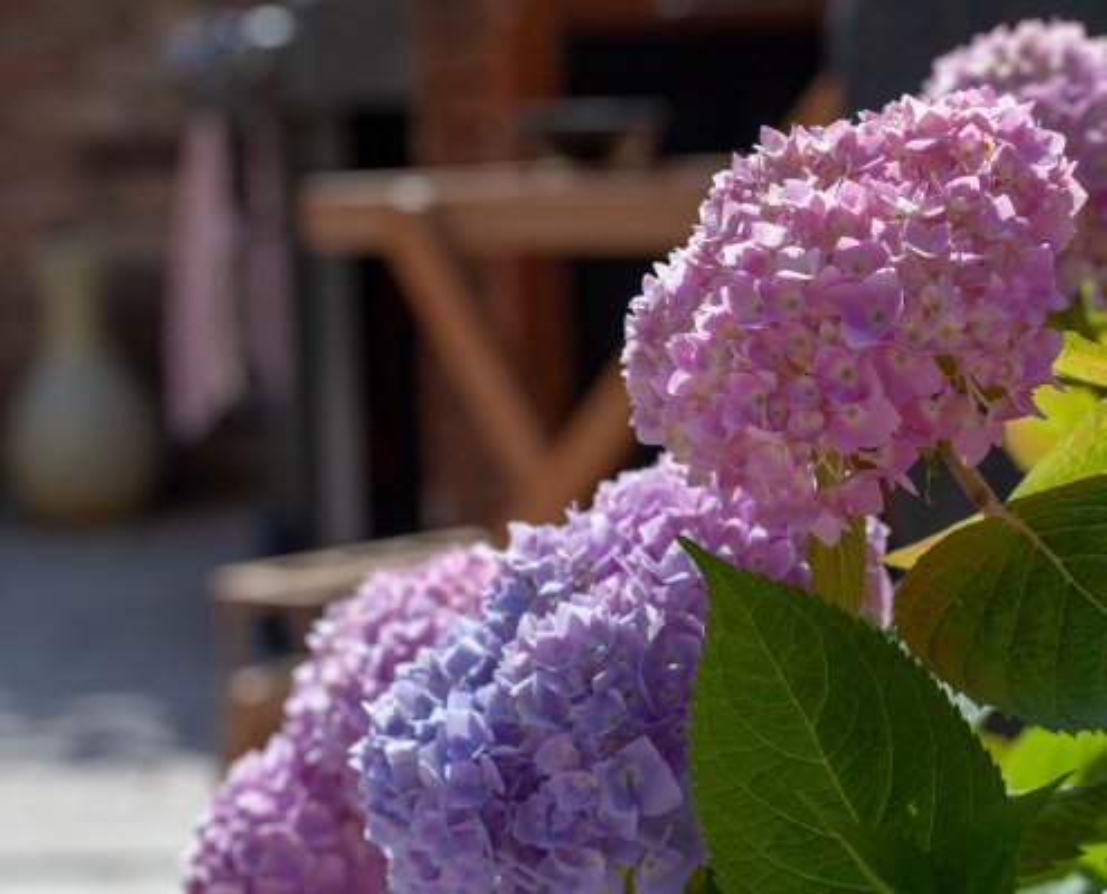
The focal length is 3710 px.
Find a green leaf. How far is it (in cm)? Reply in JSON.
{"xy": [841, 566], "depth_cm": 119.9}
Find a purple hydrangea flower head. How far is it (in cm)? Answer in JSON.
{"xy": [857, 307], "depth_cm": 113.1}
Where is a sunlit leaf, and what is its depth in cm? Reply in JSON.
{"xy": [1047, 428], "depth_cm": 151.6}
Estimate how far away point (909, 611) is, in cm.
117.1
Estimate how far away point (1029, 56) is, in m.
1.604
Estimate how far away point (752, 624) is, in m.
1.139
